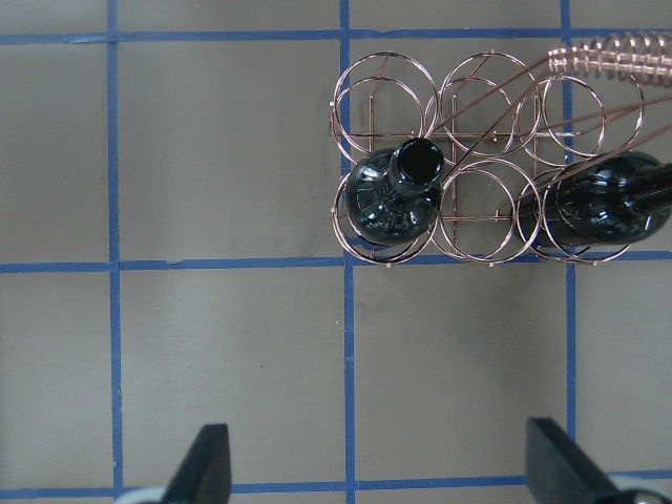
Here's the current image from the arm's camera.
Q: Turned upside down by a half turn, would the image show the coiled handle in its left half?
A: yes
Q: Is the statement 'the coiled handle is to the left of the gripper, as the camera sees it' true or false?
A: false
